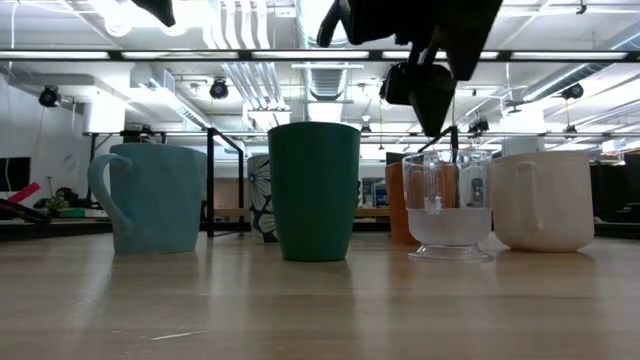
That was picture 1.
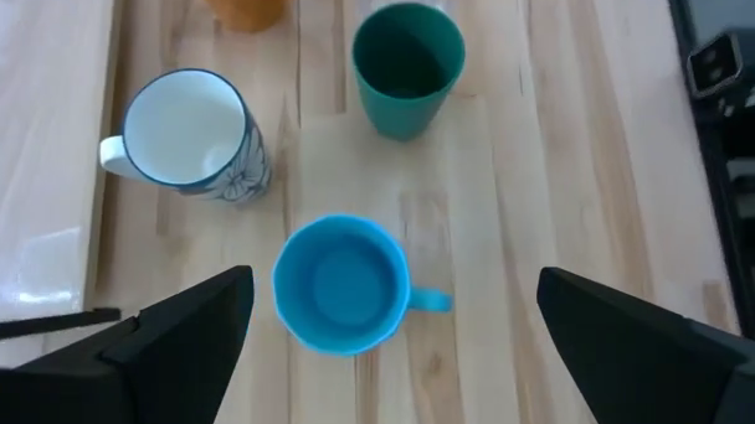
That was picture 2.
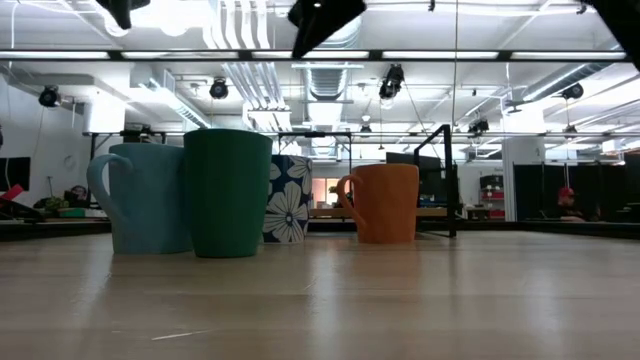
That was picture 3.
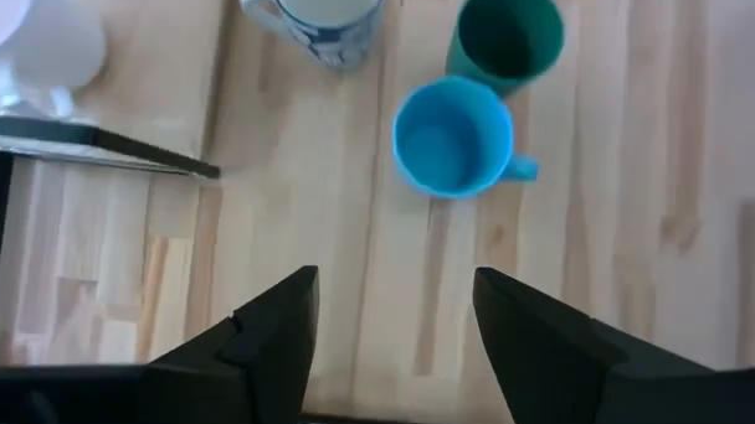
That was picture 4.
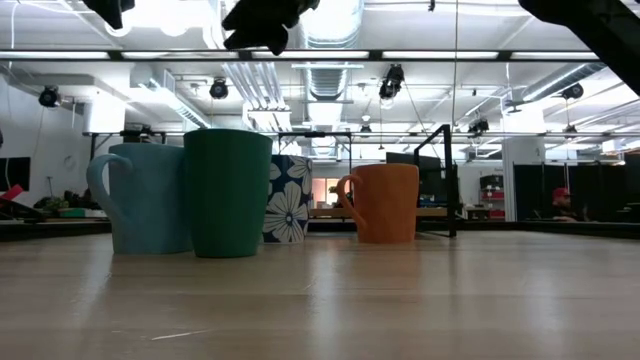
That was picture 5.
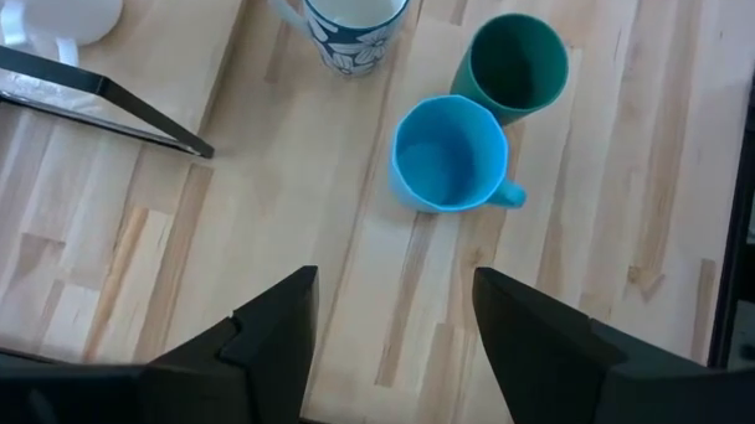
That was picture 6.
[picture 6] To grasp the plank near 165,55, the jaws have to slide left.
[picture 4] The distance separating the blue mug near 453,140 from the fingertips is 292 millimetres.
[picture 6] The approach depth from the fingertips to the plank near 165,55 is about 270 millimetres.
